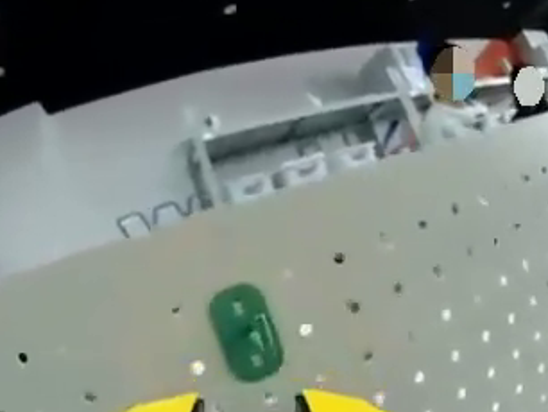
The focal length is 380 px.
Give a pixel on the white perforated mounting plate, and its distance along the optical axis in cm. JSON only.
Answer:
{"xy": [470, 300], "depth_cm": 19.1}

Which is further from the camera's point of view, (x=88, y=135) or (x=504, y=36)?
(x=504, y=36)

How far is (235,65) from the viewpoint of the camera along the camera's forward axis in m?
2.967

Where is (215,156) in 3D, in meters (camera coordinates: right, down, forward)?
(-0.388, -0.331, 2.524)

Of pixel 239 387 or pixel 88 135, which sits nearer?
pixel 239 387

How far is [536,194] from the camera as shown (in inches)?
8.58

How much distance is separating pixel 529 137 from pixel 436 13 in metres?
3.681

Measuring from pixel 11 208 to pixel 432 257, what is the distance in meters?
2.722

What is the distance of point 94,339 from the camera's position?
145 millimetres

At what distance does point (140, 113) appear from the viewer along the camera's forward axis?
267.6 centimetres

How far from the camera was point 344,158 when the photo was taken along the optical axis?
231.0 cm

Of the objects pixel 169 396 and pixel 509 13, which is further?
pixel 509 13

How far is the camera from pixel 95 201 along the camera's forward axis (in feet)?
8.048

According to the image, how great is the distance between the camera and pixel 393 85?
2.681 meters

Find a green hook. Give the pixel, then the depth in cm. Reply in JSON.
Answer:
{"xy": [246, 332], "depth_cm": 16.1}

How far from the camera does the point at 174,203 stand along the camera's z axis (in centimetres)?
260.9

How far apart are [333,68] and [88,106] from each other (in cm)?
208.1

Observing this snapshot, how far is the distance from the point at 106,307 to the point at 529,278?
0.807 ft

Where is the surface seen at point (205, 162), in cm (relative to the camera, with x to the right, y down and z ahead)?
(-37.8, -24.3, 207.1)
